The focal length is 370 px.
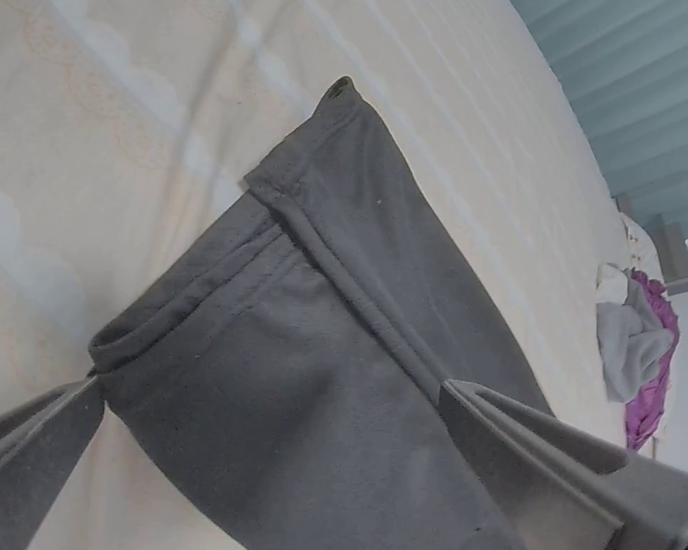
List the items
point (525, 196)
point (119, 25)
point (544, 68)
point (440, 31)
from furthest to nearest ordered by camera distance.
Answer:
point (544, 68), point (525, 196), point (440, 31), point (119, 25)

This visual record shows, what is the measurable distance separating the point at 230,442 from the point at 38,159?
115mm

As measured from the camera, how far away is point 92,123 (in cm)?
10.4

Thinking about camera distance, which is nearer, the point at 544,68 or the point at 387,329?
the point at 387,329

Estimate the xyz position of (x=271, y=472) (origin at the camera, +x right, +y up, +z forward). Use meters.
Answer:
(-0.023, -0.071, 0.123)

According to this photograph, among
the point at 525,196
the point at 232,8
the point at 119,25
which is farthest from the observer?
the point at 525,196

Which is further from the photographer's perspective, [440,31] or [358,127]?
[440,31]

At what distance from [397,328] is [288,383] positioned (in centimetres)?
6.5

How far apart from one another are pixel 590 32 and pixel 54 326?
1.75 m

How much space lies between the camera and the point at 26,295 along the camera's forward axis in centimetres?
8.5

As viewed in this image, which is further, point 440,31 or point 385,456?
point 440,31

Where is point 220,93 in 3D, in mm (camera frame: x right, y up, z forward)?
(-54, 81, 145)

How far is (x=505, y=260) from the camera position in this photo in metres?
0.32

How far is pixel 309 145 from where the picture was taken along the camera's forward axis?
16.1 cm

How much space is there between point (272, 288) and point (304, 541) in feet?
0.33

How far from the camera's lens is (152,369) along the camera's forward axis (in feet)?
0.34

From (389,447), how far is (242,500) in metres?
0.07

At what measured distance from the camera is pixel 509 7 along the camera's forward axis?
33.63 inches

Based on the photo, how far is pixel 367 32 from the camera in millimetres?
244

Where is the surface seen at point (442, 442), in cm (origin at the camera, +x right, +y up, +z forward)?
(5.4, -9.1, 19.4)

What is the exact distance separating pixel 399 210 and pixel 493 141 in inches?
9.63

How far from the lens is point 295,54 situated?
18.6 centimetres

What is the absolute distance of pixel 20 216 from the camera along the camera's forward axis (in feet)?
0.28
